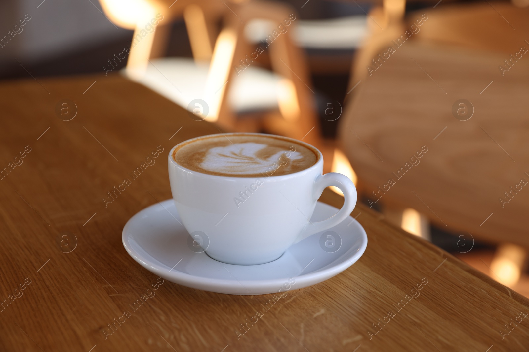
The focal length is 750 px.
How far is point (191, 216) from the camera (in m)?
0.462
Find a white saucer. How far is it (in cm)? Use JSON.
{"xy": [231, 279], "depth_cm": 43.6}
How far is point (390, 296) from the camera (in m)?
0.449
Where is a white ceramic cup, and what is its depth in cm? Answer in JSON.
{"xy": [258, 210], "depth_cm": 44.4}
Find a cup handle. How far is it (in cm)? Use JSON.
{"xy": [341, 212], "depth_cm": 46.0}
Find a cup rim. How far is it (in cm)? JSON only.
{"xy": [253, 134], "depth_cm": 51.2}
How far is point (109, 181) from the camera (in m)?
0.594
